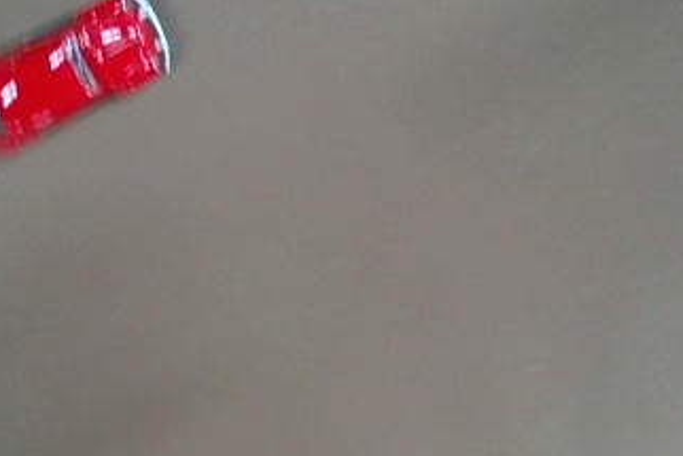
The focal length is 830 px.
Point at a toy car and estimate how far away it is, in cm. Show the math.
Location: (11, 96)
Edge pixels: (34, 35), (74, 115)
Size in the image = √((74 - 34)² + (115 - 35)²) = 89 px
Actual size ≈ 4.3 cm
Depth = focal length · actual size / size in the image = 830 · 4.3 / 89 = 40.1 cm
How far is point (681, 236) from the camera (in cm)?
51.3
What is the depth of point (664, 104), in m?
0.478
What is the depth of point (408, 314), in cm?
50.4
